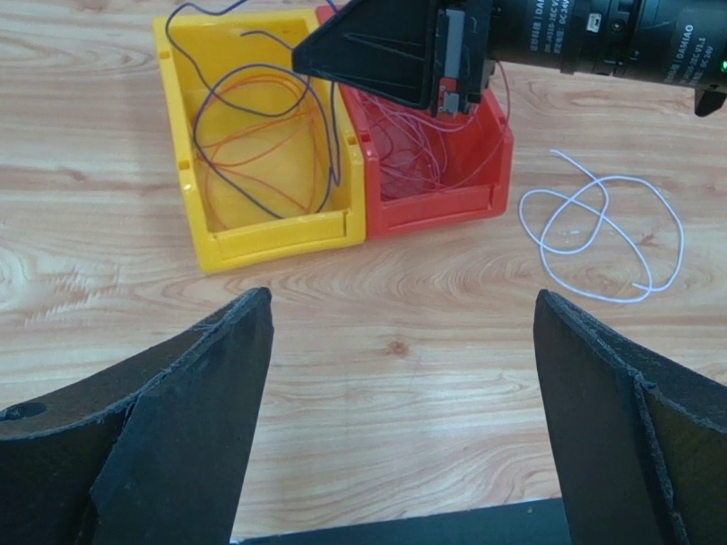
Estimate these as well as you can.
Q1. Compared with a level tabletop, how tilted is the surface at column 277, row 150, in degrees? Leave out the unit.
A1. 0

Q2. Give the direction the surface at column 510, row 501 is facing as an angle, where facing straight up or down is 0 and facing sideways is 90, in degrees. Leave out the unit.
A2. 0

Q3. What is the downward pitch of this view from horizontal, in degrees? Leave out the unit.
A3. 67

